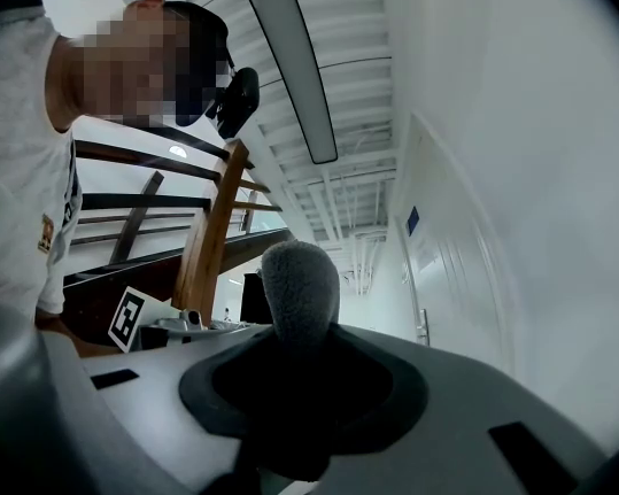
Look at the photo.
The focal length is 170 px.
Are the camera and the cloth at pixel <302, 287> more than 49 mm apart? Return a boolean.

True

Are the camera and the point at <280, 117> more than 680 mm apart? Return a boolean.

True

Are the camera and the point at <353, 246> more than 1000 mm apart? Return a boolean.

True

